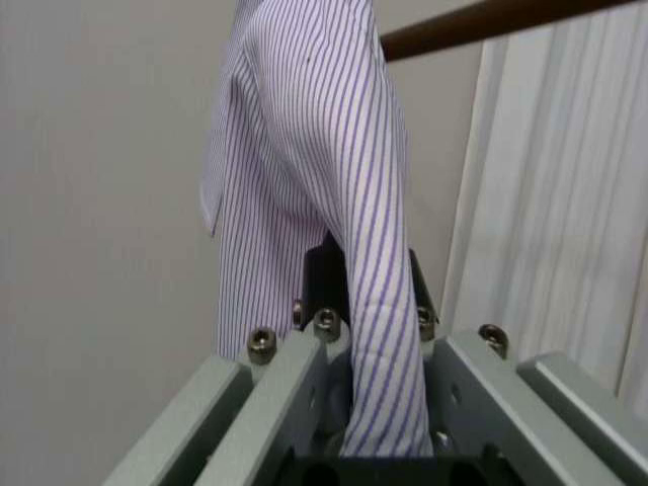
Of the surface at (x=309, y=161) and the surface at (x=244, y=109), nearest the camera position is the surface at (x=309, y=161).
In this photo, of the surface at (x=313, y=89) and the surface at (x=602, y=251), the one closer to the camera is the surface at (x=313, y=89).
The scene depth at the surface at (x=48, y=111) is 17.9 in.
Straight-line distance, the surface at (x=602, y=251) to the surface at (x=79, y=395): 32.4 in.
The distance from the surface at (x=244, y=109) to the surface at (x=309, y=161) is 2.0 in.
